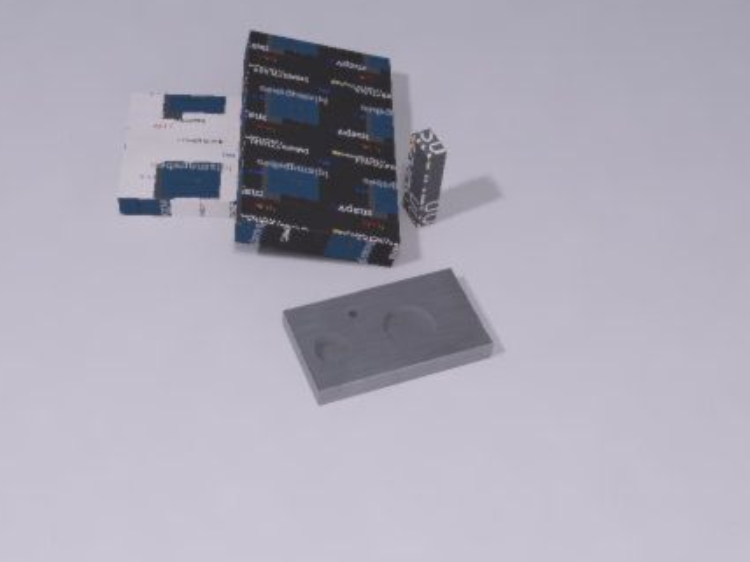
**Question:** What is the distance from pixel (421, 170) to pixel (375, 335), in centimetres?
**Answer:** 9.0 cm

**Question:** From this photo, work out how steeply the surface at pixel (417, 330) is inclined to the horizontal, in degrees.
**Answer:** 0 degrees

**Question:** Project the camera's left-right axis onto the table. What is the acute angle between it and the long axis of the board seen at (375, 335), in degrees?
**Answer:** 22 degrees

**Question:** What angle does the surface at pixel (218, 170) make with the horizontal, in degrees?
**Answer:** 0 degrees

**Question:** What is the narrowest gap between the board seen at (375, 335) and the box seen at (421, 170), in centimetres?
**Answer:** 3.8 cm

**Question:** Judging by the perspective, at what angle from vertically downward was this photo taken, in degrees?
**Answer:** 41 degrees

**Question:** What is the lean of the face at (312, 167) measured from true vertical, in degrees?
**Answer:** 78 degrees

